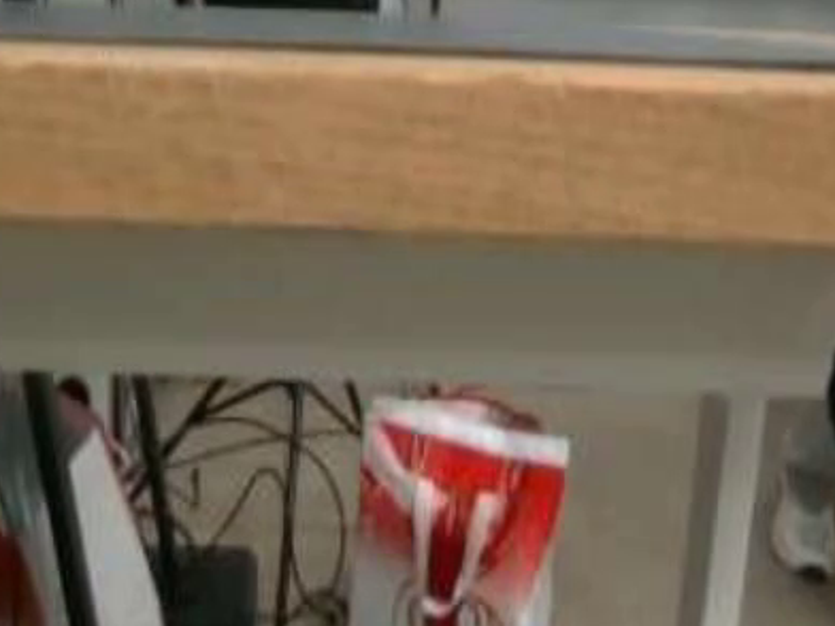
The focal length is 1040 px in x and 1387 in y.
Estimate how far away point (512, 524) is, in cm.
144.2
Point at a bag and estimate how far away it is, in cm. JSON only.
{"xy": [461, 478], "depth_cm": 146.0}
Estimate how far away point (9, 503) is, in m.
1.080
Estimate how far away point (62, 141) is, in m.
0.168
